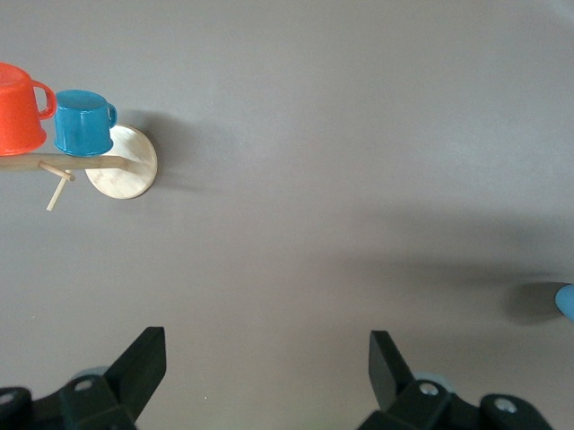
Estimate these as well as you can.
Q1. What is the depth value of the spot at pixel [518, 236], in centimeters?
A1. About 61.0 cm.

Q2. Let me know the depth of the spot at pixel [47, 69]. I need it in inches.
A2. Depth: 23.7 in.

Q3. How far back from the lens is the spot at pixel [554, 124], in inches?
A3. The depth is 22.7 in.

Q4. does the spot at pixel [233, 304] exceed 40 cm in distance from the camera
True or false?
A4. true

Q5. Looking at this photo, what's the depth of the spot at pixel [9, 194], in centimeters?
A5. I'd say 64.4 cm.

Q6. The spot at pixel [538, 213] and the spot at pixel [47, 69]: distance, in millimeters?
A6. About 894 mm.

